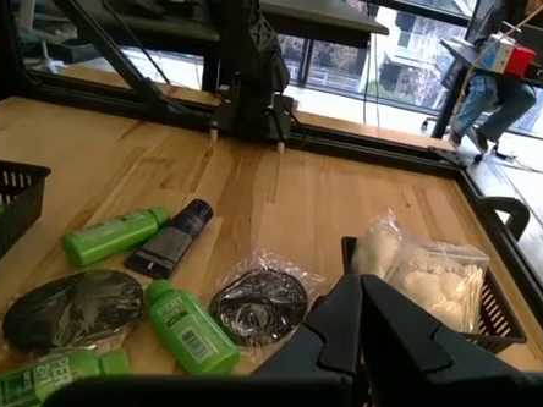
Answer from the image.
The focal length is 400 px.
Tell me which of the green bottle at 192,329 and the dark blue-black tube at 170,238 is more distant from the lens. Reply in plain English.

The dark blue-black tube is farther.

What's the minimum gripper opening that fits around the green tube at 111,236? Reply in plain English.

Best guess: 3.5 cm.

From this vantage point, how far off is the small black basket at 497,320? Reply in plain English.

About 36.8 cm from the camera.

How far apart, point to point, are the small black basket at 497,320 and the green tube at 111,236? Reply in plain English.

They're about 36.8 cm apart.

